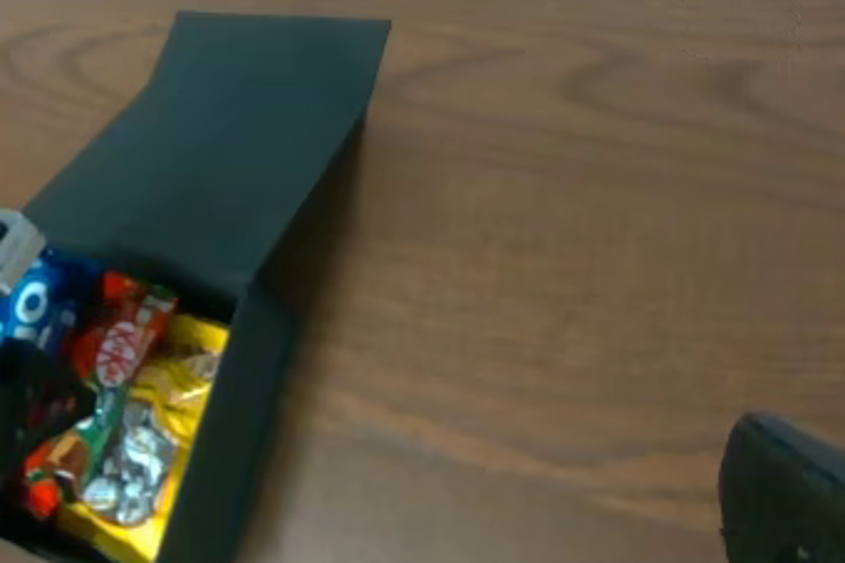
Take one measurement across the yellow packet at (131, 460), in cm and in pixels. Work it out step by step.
True size ≈ 14.8 cm
Endpoints: (100, 551), (183, 317)
Size in the image = √((183 - 100)² + (551 - 317)²) = 248 px
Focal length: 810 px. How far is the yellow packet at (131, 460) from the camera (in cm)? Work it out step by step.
Depth = focal length × true size / size in the image = 810 × 14.8 / 248 = 48.3 cm
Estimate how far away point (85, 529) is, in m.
0.486
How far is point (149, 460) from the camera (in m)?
0.481
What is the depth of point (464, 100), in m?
0.574
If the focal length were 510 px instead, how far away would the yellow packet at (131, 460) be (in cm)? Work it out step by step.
Depth = focal length × true size / size in the image = 510 × 14.8 / 248 = 30.4 cm
